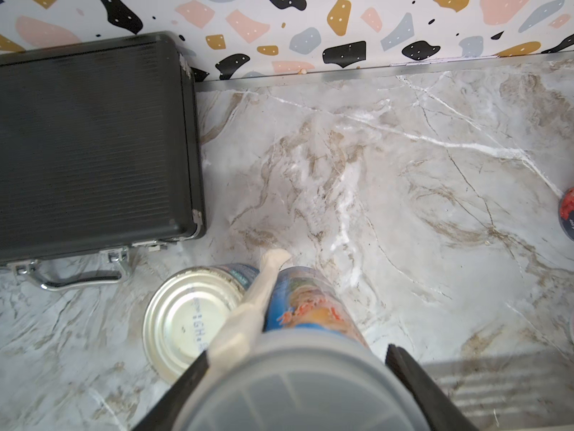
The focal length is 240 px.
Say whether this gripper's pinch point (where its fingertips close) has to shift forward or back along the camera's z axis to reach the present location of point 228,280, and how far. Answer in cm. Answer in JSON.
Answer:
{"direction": "forward", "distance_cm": 9.0}

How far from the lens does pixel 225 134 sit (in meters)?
0.321

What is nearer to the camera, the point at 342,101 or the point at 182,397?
the point at 182,397

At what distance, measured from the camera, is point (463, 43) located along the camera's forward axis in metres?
0.308

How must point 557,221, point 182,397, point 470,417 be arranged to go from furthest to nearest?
1. point 557,221
2. point 470,417
3. point 182,397

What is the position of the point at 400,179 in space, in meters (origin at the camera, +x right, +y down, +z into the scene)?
(0.141, -0.041, 0.291)

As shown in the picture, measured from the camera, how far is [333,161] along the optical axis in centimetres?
30.2

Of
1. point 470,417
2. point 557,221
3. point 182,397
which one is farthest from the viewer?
point 557,221

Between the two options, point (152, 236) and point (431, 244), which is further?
point (431, 244)

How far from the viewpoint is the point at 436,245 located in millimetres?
276

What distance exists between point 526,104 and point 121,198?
48.2 centimetres

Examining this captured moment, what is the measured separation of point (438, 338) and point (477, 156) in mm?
211

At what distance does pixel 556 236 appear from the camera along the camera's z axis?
0.867 ft

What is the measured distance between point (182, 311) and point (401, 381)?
16.1cm

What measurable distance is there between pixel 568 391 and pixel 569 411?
0.065 ft

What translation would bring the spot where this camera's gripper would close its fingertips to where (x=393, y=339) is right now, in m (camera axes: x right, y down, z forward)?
(0.116, 0.080, 0.173)

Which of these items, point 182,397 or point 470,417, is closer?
point 182,397

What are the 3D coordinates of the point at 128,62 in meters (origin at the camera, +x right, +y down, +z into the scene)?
(-0.166, -0.151, 0.274)

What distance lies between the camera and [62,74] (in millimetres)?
279

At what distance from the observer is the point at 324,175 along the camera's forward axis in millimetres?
301

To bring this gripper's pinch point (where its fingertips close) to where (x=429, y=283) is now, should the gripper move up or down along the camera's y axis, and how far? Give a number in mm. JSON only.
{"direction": "down", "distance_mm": 21}

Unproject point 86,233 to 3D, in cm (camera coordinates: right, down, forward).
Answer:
(-19.6, 1.7, 25.2)

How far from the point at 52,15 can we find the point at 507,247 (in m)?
0.539

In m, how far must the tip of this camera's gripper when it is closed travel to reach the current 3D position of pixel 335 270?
0.197

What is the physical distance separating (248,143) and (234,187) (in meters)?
0.057

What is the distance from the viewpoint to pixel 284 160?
30.8 centimetres

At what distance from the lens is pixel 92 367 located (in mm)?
295
